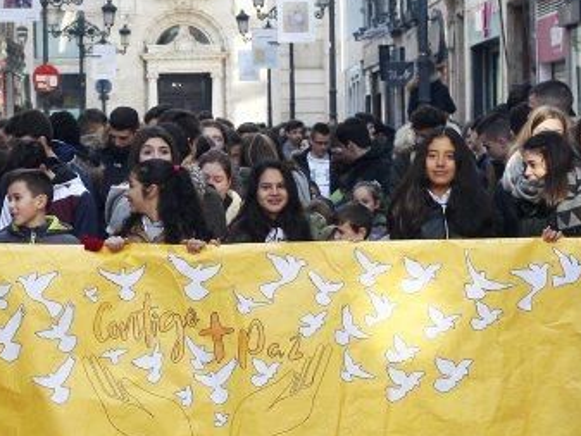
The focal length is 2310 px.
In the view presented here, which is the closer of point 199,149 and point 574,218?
point 574,218

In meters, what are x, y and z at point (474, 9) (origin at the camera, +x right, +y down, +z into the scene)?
(3.79, -4.29, 47.76)

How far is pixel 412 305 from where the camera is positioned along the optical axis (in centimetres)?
1006

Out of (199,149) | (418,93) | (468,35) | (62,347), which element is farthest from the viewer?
(468,35)

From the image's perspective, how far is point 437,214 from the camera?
10497 mm

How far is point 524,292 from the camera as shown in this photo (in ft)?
33.1

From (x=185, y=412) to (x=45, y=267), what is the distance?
2.85 ft

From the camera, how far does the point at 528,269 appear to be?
10.1 metres

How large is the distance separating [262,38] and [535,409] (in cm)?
5027

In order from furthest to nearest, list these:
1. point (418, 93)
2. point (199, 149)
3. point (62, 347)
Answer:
point (418, 93) → point (199, 149) → point (62, 347)

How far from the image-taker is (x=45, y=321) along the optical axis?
32.5 ft

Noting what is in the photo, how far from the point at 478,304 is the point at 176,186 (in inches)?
55.5

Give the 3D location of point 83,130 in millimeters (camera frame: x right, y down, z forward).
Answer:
(-1823, -776, 20303)

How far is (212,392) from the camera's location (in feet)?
32.6

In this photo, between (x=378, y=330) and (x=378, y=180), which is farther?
(x=378, y=180)

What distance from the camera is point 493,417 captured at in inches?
396

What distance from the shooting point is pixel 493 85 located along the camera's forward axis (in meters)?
46.2

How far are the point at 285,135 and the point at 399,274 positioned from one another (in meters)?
18.0

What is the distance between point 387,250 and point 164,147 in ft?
8.82

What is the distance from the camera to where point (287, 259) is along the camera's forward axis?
32.9 feet

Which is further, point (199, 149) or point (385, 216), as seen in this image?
point (199, 149)

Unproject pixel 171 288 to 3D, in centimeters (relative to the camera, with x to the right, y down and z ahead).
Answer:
(-51, 30, 994)

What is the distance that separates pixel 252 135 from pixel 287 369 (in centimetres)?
685
